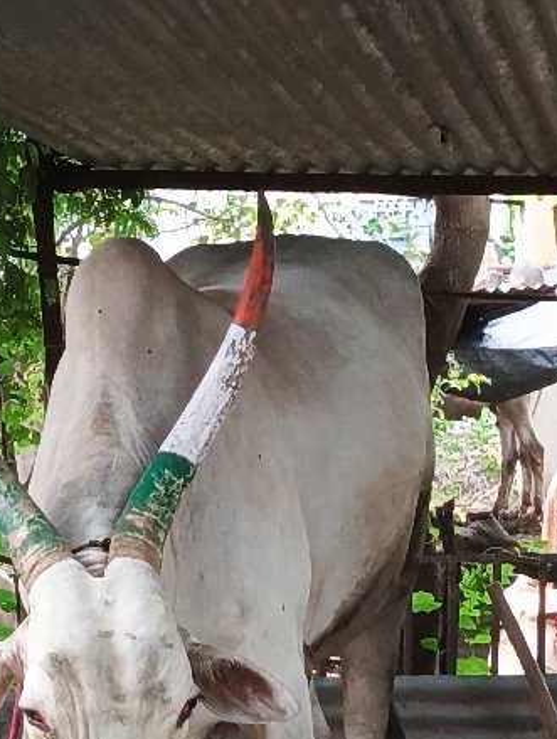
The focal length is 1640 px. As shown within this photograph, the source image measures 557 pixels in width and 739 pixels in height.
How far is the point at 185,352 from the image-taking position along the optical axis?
4.07m

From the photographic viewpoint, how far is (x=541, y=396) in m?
19.1

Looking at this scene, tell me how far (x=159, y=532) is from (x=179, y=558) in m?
0.43

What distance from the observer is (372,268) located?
5.52 m

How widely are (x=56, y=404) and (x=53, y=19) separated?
37.8 inches

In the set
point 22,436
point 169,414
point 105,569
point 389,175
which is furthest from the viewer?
point 22,436

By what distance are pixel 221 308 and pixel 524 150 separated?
1.24 m

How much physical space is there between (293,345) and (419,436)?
0.74m

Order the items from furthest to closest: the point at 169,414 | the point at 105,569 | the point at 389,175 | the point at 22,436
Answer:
the point at 22,436, the point at 389,175, the point at 169,414, the point at 105,569

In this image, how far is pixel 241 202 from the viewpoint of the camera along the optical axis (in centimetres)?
909

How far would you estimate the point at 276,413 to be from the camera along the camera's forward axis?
4369 millimetres

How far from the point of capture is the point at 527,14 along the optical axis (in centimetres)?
395

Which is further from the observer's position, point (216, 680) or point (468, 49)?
point (468, 49)

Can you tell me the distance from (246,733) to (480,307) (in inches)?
180

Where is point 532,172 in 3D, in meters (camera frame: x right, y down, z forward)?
(0.82, -0.64, 5.39)

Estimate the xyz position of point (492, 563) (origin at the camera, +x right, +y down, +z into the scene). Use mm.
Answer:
(900, 814, 6890)

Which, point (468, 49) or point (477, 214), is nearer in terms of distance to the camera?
point (468, 49)

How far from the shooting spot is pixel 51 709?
2.93 metres

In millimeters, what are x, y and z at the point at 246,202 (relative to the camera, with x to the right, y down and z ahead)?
(-175, -907, 9058)

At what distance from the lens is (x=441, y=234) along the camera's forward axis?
7.06 m

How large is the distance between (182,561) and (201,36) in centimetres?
138

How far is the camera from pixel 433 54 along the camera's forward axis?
4.28 m

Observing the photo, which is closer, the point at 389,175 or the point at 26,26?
the point at 26,26
